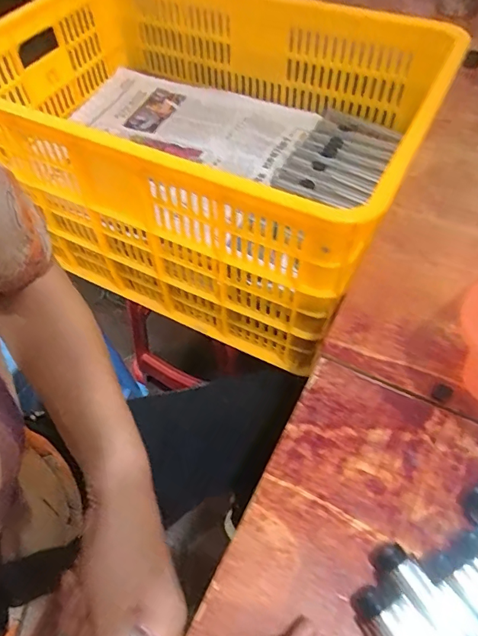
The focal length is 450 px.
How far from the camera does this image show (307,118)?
0.73 meters

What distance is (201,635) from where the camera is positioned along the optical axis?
0.28 metres

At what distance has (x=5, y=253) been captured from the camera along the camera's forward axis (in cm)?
29.4

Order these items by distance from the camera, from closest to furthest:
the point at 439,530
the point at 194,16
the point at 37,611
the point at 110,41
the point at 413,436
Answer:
the point at 37,611 < the point at 439,530 < the point at 413,436 < the point at 194,16 < the point at 110,41

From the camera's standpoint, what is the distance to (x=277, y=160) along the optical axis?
0.67 meters

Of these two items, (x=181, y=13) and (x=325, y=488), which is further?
(x=181, y=13)

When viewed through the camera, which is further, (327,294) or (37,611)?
(327,294)

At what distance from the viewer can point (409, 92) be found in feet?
2.18

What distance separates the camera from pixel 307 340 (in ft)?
1.90

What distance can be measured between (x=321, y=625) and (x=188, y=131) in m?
0.69

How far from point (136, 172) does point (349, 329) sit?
0.28 m

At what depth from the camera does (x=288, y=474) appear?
13.36 inches

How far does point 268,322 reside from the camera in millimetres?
584

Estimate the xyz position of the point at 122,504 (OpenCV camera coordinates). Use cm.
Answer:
(-7.2, 11.6, 27.4)

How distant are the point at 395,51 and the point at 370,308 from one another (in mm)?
403

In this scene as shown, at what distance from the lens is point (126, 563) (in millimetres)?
261

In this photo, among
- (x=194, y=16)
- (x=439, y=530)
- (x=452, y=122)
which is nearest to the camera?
(x=439, y=530)

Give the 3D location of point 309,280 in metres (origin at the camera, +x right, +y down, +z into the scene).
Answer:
(0.077, -0.041, 0.494)

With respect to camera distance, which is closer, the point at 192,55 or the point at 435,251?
the point at 435,251

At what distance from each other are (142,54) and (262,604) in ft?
2.85

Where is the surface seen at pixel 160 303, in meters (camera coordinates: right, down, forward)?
(-0.124, -0.023, 0.697)

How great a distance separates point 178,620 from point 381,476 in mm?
173

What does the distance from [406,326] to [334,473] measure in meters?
0.15
